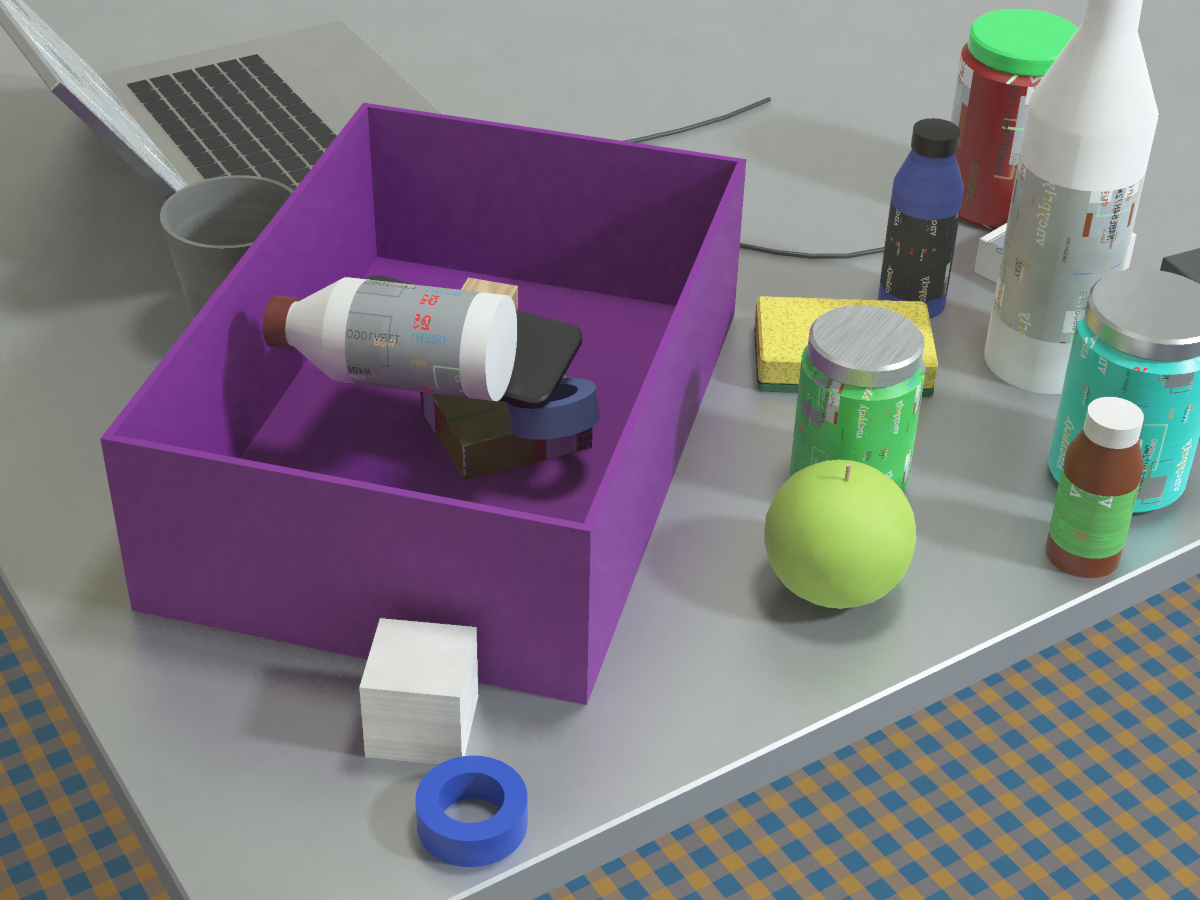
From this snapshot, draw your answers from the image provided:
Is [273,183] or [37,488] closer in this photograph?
[37,488]

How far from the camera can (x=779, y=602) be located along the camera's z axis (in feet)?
3.451

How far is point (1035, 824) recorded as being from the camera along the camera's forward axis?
2.090m

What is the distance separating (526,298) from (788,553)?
1.136 ft

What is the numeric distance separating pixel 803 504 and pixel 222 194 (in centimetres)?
46.6

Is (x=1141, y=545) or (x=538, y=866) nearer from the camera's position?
(x=538, y=866)

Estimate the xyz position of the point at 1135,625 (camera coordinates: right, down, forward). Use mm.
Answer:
(668, 219, 2347)

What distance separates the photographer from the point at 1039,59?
1.284 meters

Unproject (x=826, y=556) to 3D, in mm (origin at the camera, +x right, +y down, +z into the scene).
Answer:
(121, 57, 1002)

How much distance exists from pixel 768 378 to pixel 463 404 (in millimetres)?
200

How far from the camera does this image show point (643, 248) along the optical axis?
1258mm

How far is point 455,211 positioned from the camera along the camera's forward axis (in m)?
1.279

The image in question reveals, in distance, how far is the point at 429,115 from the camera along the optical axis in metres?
1.240

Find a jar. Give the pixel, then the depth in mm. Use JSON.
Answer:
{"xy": [1141, 368], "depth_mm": 1051}

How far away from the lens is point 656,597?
1.053 metres

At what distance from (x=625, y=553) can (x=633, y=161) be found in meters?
0.314

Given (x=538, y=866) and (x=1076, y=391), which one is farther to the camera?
(x=1076, y=391)

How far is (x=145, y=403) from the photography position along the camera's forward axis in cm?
99.6
